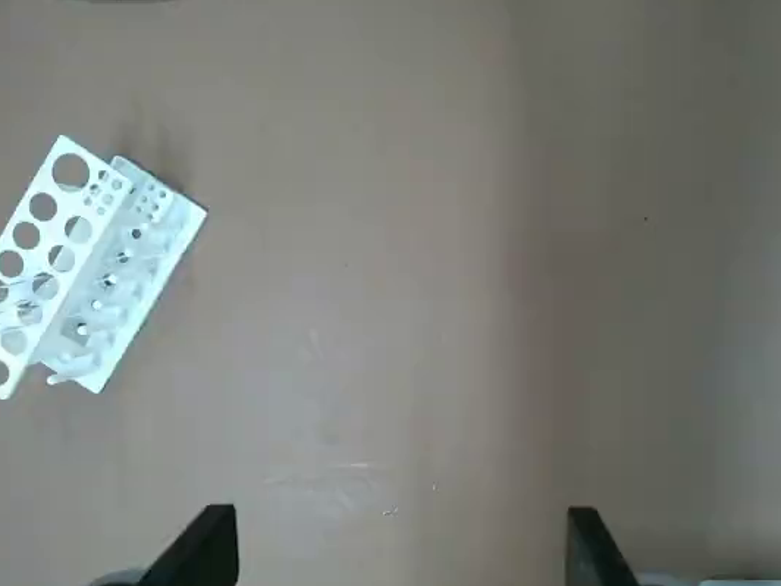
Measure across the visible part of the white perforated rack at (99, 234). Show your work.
True size ~ 23.8 cm
Edge pixels: (1, 397), (138, 166)
Size in pixels = sqrt((138 - 1)**2 + (397 - 166)**2) = 269 px
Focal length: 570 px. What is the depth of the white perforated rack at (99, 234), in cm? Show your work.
Depth = focal length * true size / size in pixels = 570 * 23.8 / 269 = 50.4 cm
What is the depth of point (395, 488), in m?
0.593
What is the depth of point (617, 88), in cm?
54.2
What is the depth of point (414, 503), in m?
0.595
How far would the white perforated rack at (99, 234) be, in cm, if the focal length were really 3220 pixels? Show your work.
Depth = focal length * true size / size in pixels = 3220 * 23.8 / 269 = 284.9 cm
